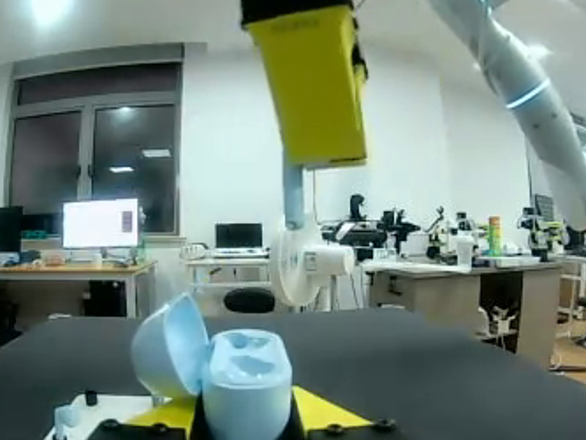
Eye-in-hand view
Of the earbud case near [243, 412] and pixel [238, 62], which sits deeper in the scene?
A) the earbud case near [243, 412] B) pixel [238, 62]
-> B
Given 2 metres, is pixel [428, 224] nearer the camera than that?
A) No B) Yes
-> A
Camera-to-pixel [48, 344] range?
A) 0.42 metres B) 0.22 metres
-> A
